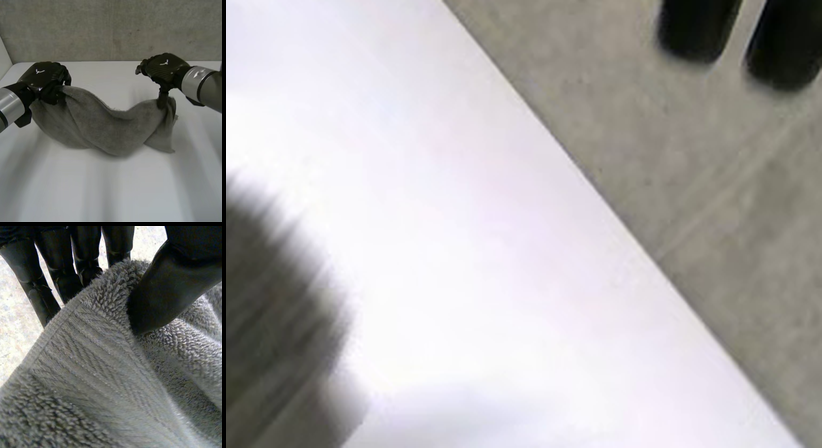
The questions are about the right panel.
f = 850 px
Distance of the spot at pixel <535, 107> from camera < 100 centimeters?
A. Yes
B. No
A. Yes
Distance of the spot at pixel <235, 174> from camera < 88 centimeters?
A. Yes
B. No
A. Yes
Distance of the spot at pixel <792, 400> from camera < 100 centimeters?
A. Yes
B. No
A. Yes
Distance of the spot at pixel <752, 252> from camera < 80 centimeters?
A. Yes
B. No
A. Yes
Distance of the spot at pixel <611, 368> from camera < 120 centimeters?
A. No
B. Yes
B. Yes
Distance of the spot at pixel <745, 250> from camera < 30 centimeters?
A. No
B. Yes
A. No
